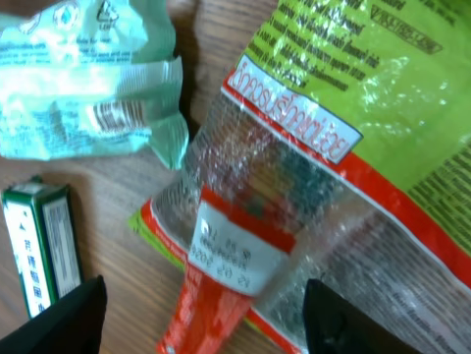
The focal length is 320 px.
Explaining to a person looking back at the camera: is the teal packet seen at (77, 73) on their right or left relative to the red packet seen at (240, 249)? right
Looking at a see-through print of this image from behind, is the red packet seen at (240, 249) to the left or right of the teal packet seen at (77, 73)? left
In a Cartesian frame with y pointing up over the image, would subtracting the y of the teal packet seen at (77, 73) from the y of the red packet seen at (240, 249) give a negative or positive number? negative
